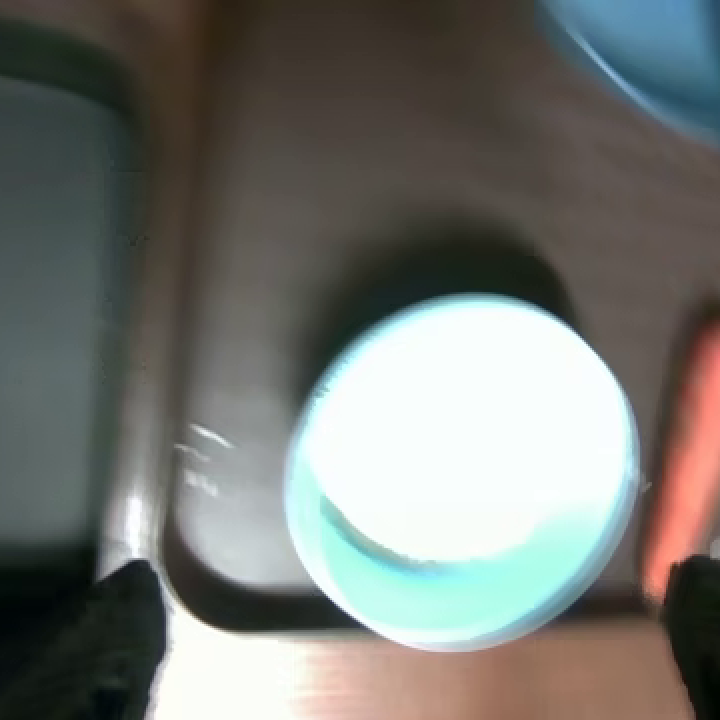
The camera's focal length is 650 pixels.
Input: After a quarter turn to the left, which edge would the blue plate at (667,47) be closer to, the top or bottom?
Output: Top
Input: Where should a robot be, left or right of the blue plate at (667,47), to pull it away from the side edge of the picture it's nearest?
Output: Left
